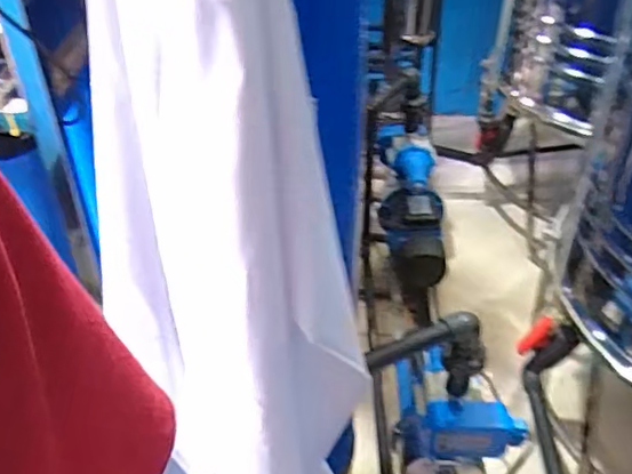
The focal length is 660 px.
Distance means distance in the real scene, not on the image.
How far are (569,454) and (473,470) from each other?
0.25m

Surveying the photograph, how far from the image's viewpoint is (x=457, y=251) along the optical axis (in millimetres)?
1889

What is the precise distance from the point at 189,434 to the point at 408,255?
1.03 meters

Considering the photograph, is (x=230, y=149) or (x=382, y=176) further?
(x=382, y=176)

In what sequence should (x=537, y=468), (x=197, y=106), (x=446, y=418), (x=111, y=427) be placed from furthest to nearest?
(x=537, y=468) > (x=446, y=418) > (x=197, y=106) > (x=111, y=427)

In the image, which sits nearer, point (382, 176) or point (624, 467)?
point (624, 467)

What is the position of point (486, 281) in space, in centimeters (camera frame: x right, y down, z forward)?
(44.2, 11.6, 179.9)

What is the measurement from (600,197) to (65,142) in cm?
87.0

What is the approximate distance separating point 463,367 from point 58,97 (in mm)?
723

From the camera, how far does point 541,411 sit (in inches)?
55.80

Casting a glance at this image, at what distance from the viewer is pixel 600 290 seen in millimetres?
1364

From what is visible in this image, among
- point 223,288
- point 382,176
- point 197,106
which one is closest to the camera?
point 197,106

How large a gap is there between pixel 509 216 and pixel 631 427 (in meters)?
0.68

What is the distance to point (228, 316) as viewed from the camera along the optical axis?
0.63 m

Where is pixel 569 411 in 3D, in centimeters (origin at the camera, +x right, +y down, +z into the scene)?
(60.8, 42.2, 169.1)

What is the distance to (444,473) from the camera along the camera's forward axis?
1208 millimetres

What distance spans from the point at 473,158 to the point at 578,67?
0.49 meters

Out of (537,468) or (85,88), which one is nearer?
(85,88)

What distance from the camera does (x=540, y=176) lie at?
7.141ft

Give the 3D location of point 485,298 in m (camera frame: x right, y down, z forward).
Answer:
(0.431, 0.158, 1.766)

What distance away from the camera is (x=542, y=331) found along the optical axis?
4.510ft

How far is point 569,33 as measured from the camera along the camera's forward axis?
1.53m

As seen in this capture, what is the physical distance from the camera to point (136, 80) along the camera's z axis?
51.1 centimetres
